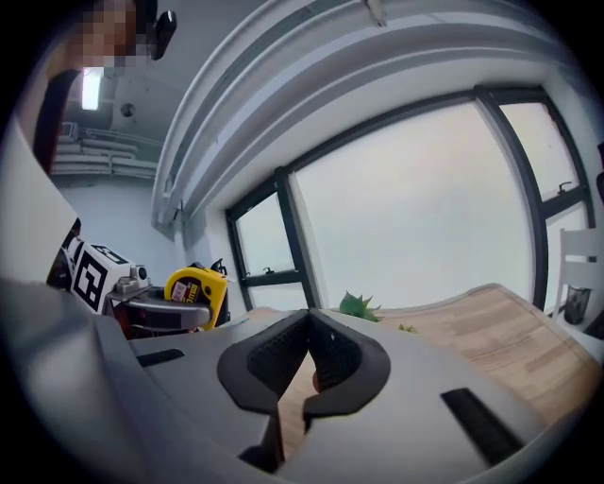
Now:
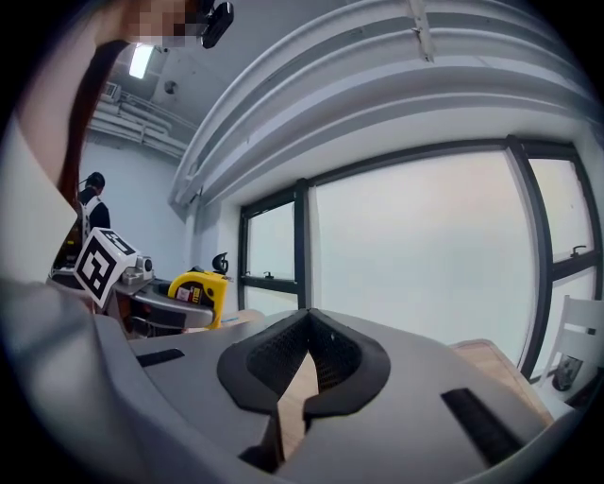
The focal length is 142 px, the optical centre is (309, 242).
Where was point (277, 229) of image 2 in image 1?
[266, 223]
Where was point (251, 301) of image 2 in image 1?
[257, 300]
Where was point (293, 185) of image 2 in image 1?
[271, 176]
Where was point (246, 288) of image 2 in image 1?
[250, 289]
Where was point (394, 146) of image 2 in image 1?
[365, 115]
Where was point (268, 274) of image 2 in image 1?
[268, 270]
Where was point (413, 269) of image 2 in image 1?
[408, 232]
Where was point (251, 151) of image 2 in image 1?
[222, 152]
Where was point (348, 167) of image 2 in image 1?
[323, 146]
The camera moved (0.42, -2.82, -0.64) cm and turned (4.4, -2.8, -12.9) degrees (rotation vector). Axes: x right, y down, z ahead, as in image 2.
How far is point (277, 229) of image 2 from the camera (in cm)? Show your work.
In image 1: (266, 223)
Lens distortion: small
Corrected for the turn = (266, 223) rotated by (-4.4, 2.8, 12.9) degrees = (278, 226)
Disparity in y = 226 − 229 = -3 px, too small to triangulate
Depth by eye ≈ 133.0 cm
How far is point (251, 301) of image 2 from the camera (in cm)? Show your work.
In image 1: (257, 300)
Lens distortion: small
Corrected for the turn = (257, 300) rotated by (-4.4, 2.8, 12.9) degrees = (250, 299)
Disparity in y = 299 − 301 = -2 px, too small to triangulate
Depth by eye ≈ 146.5 cm
